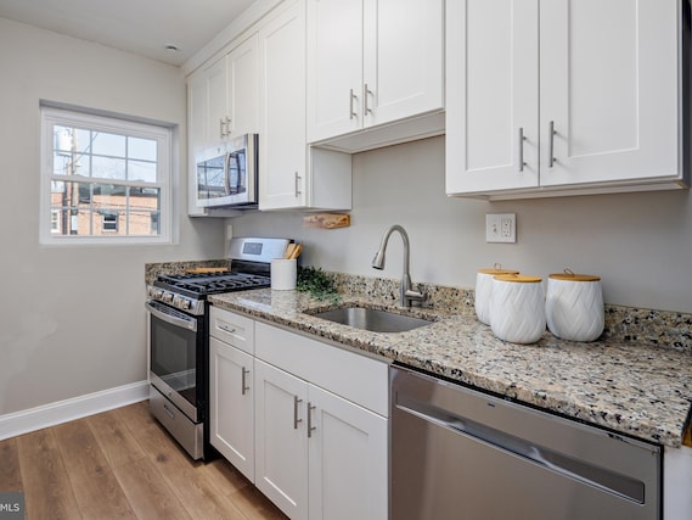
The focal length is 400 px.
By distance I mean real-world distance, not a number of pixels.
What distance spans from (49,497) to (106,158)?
82.9 inches

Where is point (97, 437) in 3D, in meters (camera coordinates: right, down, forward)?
(-1.50, 1.07, 2.35)

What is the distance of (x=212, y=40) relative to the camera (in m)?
2.56

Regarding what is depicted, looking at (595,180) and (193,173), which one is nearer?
(595,180)

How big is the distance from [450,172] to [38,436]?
2797 mm

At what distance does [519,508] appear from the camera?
0.92m

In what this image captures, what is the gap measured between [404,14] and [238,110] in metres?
1.25

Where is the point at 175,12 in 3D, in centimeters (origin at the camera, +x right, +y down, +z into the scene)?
(-97, -140, 222)

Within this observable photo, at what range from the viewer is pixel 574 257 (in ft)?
4.63

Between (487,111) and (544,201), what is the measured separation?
1.42 ft

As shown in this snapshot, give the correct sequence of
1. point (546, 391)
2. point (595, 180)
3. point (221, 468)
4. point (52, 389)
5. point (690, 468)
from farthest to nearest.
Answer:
point (52, 389), point (221, 468), point (595, 180), point (546, 391), point (690, 468)

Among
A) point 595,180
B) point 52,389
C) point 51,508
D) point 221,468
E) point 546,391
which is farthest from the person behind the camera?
point 52,389

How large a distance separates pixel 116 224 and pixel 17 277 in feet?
2.25

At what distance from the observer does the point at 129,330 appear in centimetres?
284

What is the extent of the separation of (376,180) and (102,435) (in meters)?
2.24

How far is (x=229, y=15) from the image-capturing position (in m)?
2.27

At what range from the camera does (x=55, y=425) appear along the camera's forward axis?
98.0 inches

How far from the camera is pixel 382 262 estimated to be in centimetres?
166

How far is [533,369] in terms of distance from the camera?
1.01 m

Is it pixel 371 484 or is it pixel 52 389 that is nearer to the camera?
pixel 371 484

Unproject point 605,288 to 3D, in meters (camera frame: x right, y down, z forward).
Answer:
(0.85, 0.09, 1.35)

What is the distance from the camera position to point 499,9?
1.22 metres
